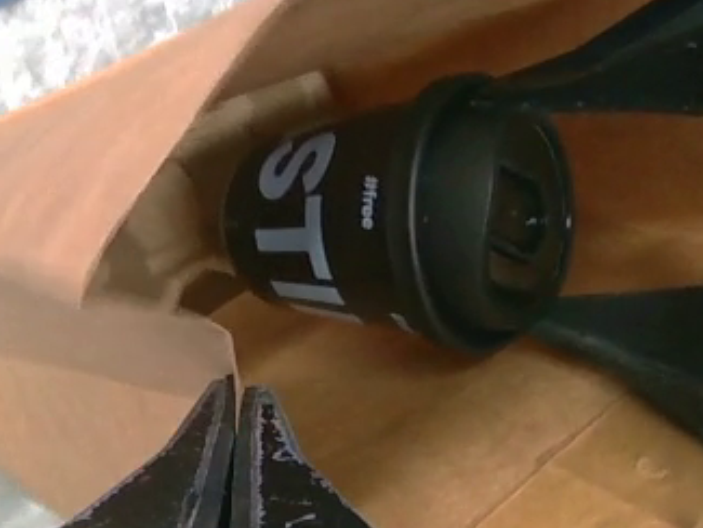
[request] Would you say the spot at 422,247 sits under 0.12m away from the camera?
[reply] No
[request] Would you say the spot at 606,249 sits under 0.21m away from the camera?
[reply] No
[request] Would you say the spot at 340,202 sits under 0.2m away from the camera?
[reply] No
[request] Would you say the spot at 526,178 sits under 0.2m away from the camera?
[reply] No
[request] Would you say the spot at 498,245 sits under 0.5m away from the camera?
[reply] Yes
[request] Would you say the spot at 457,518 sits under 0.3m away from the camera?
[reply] Yes
